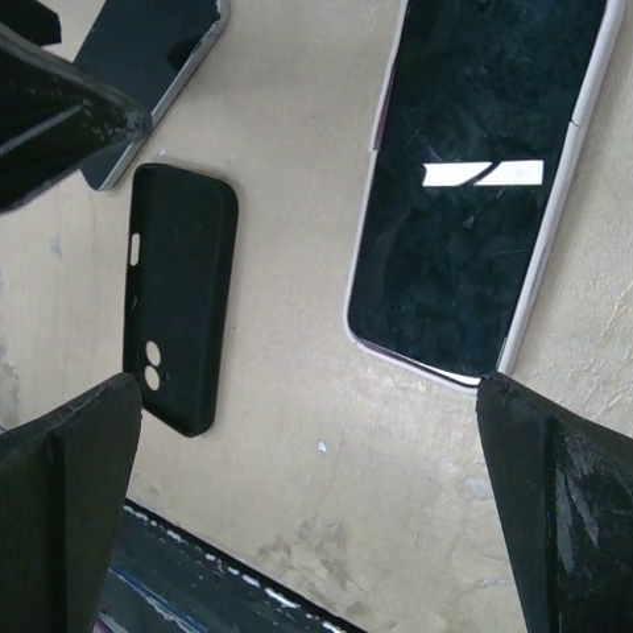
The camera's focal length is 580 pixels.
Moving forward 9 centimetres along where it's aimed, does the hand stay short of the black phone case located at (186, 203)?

yes

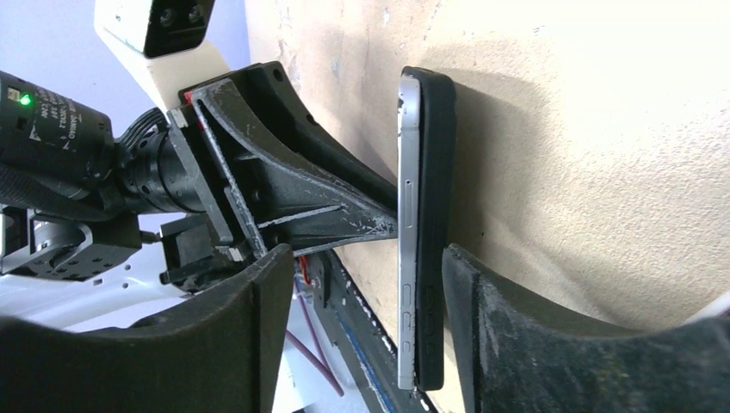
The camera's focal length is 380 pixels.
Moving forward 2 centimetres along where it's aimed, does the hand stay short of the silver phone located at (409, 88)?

yes

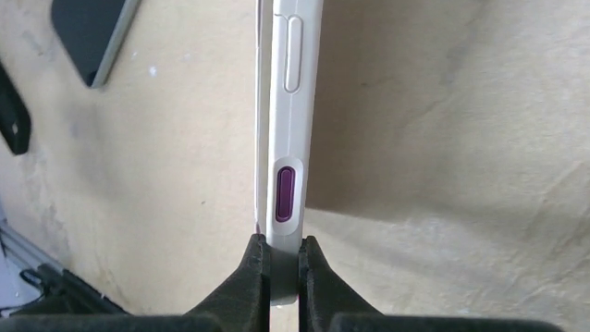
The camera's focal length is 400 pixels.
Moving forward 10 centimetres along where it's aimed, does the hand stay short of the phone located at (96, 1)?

yes

